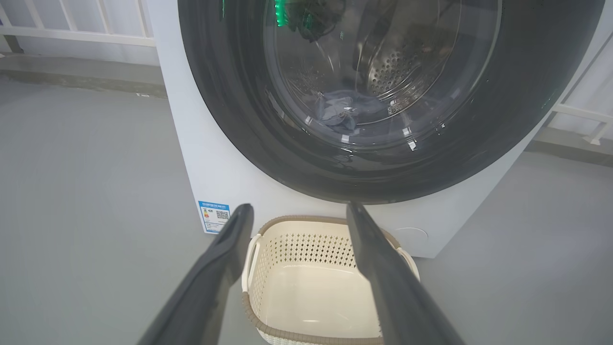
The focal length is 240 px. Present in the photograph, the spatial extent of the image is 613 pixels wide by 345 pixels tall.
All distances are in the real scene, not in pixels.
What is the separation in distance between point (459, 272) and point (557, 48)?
20.15 inches

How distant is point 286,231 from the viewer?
0.493 m

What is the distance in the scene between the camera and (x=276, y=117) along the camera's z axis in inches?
13.79

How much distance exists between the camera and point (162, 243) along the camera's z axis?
0.546 metres

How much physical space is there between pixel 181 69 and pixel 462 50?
38.5 centimetres

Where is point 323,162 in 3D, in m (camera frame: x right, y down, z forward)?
(0.029, -0.008, 0.375)

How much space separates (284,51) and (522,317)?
28.35 inches

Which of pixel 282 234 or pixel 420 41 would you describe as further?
pixel 282 234

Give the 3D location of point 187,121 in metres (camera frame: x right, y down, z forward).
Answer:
(-0.189, -0.074, 0.375)

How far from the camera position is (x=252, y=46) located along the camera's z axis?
303 millimetres

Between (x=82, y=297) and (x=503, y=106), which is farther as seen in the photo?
(x=82, y=297)

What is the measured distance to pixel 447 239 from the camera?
1.718ft

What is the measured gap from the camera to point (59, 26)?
3.088 ft

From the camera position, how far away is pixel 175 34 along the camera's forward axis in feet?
1.012

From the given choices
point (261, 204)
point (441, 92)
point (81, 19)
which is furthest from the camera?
point (81, 19)

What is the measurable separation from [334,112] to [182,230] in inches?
18.39

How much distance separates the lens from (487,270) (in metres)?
0.574

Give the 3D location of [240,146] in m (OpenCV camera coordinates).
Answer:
(-0.101, -0.033, 0.362)

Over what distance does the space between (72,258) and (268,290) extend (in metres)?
0.436

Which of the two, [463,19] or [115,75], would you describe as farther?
[115,75]

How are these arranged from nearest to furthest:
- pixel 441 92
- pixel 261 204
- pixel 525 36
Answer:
pixel 525 36 → pixel 441 92 → pixel 261 204

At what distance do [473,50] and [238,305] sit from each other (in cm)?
57.6

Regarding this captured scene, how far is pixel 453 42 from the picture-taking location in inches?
11.90
